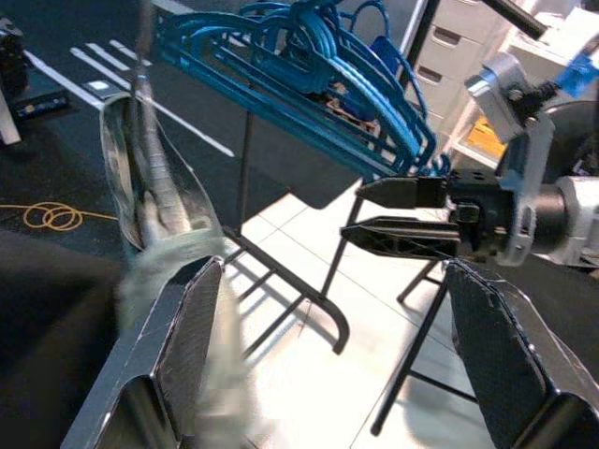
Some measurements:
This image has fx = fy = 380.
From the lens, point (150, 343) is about 7 cm away.
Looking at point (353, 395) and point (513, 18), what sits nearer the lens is point (513, 18).
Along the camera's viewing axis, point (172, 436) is 7 cm out.
